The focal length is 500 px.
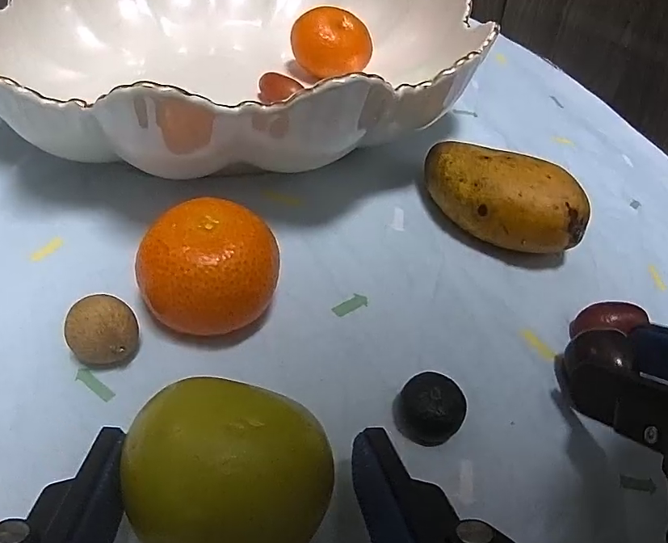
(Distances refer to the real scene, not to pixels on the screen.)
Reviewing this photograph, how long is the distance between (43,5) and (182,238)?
0.766ft

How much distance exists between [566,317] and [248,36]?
266mm

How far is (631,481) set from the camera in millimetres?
136

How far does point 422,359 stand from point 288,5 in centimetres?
28.3

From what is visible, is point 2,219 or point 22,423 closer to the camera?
point 22,423

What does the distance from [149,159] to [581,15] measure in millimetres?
452

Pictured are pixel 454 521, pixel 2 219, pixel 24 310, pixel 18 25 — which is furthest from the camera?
pixel 18 25

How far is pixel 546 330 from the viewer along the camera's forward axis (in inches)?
6.93

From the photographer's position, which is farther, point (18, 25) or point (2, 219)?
point (18, 25)

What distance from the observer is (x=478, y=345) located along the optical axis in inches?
6.57

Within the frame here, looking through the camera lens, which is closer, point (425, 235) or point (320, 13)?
point (425, 235)

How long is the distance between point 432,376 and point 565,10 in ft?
1.456

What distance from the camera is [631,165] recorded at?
277mm

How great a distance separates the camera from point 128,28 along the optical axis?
0.289 metres

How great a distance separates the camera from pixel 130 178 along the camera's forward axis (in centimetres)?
20.3

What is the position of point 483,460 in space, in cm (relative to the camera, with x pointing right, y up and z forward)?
(4.7, -5.5, 13.7)

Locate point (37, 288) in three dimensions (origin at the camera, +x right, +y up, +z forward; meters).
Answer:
(-0.105, -0.005, 0.155)

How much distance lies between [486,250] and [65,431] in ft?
0.560

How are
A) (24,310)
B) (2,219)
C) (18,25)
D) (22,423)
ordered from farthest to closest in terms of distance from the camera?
(18,25), (2,219), (24,310), (22,423)

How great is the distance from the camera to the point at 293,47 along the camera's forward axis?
257mm

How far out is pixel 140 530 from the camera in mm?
86

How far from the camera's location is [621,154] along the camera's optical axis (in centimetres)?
28.4

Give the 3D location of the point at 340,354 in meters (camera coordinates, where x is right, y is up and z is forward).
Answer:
(0.002, -0.026, 0.157)
